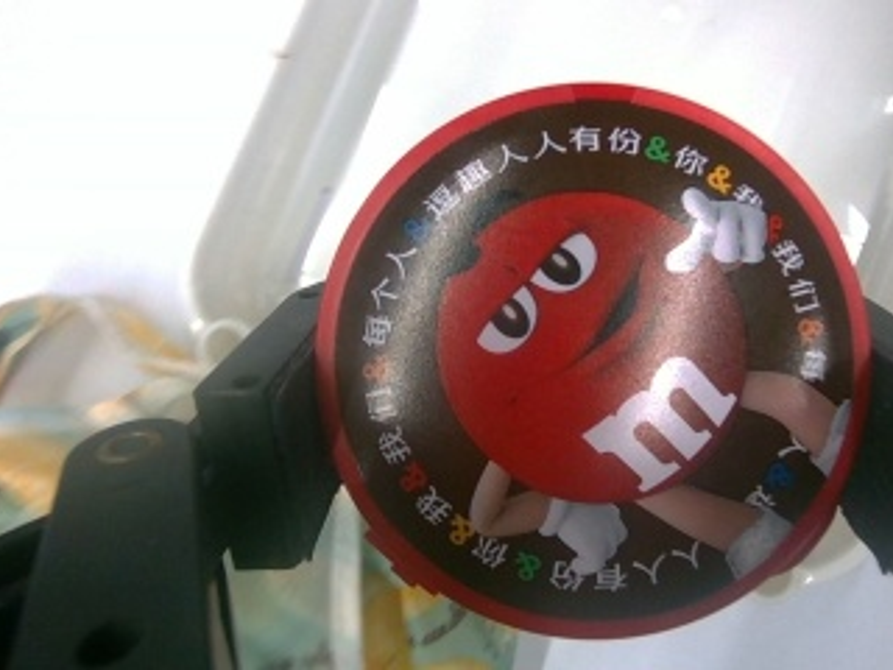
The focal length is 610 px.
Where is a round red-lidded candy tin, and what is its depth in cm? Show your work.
Location: (593, 344)
Edges: (593, 85), (593, 635)
Span in the image = 635 - 85 = 550 px
Actual span ~ 7.2 cm
Depth = focal length * actual span / span in the image = 610 * 7.2 / 550 = 8.0 cm
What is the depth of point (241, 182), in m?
0.179
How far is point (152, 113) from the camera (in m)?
0.215
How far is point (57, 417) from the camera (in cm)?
15.5
